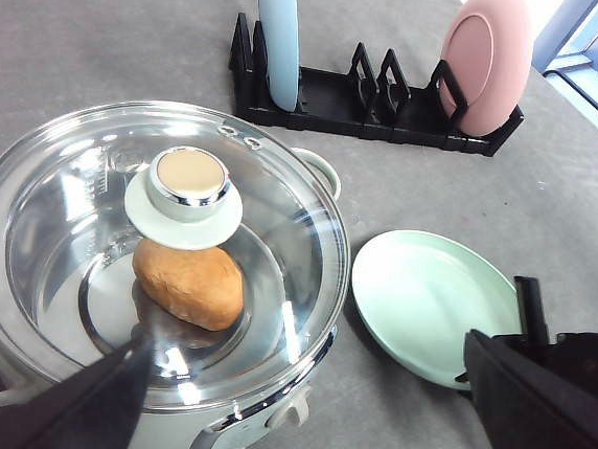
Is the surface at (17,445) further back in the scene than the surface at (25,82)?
no

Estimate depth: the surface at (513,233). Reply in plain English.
From where the picture was taken, the surface at (513,233) is about 0.651m away.

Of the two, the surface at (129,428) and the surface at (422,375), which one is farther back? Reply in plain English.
Looking at the surface at (129,428) and the surface at (422,375), the one further back is the surface at (422,375).

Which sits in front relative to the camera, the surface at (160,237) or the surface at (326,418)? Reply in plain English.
Comparing how far the surface at (160,237) and the surface at (326,418) are from the camera, the nearer is the surface at (160,237).

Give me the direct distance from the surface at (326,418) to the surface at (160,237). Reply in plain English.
The direct distance between the surface at (326,418) and the surface at (160,237) works out to 0.242m.

